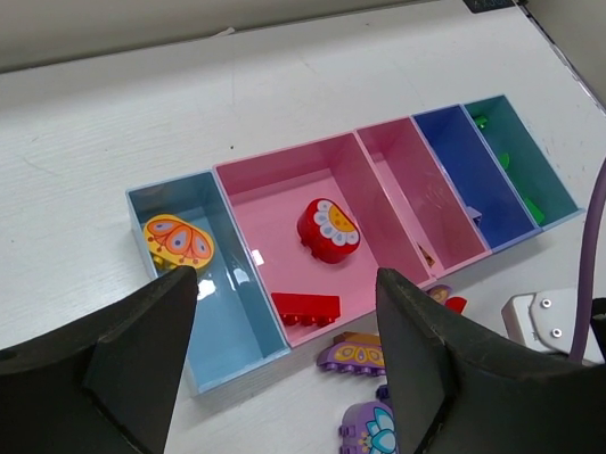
Q: Depth check: is pixel (422, 81) in front of pixel (39, 264) from the camera's point of view? Answer yes or no.
A: No
Q: distance from camera to pixel (418, 21), in inches?
A: 26.1
Q: Who's closer to the camera, pixel (13, 339) or pixel (332, 341)?
A: pixel (13, 339)
Q: Please determine how far apart pixel (13, 339) and pixel (39, 264) are. [inches]
A: 2.5
Q: what is distance of pixel (111, 59) to the camera
[inches]
A: 19.0
Q: Guess how far pixel (7, 11) is from the lens. [inches]
A: 16.0
